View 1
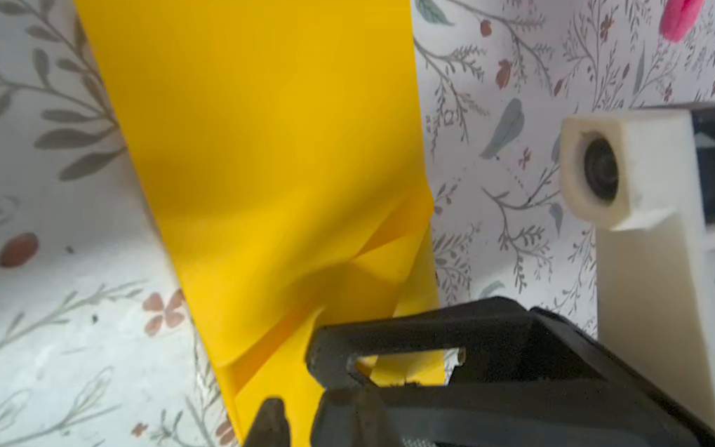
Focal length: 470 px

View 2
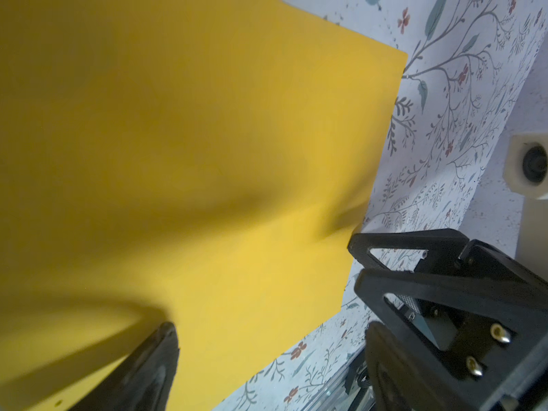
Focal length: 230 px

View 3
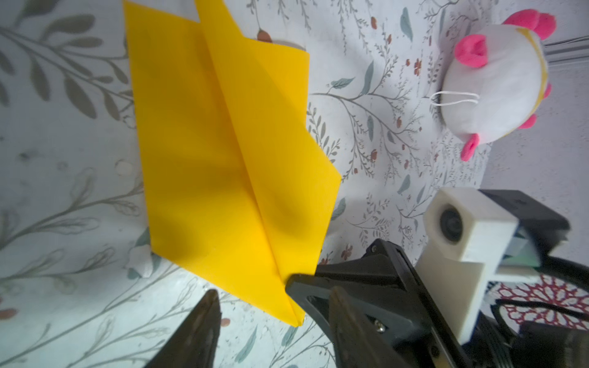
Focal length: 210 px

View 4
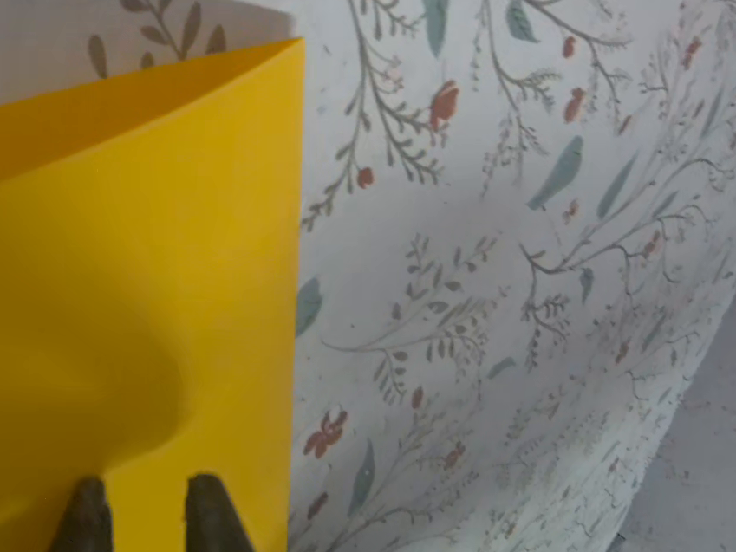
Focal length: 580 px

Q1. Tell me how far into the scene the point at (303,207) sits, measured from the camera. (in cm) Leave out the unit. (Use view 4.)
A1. 13.5

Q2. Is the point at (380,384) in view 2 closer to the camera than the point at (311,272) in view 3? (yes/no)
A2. Yes.

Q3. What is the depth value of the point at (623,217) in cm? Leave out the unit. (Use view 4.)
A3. 31.5

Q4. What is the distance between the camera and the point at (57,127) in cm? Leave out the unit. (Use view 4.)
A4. 7.5

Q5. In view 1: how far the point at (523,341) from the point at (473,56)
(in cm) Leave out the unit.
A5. 9.9

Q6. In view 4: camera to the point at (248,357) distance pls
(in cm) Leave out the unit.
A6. 13.1

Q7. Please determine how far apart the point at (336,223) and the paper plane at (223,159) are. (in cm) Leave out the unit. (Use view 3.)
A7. 12.2

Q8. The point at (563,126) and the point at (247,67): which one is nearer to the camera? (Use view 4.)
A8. point at (247,67)

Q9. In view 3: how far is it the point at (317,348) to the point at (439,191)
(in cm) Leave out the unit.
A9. 18.3

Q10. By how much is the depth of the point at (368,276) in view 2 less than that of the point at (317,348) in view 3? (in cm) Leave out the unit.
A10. 7.7

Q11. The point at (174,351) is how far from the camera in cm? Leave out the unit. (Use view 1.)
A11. 13.0

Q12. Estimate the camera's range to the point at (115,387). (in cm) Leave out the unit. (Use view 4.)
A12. 9.8

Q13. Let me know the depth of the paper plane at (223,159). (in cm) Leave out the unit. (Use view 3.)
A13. 11.1

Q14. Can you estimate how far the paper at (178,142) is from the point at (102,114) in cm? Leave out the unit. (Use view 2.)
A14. 2.0

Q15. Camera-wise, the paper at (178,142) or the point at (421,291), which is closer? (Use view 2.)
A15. paper at (178,142)

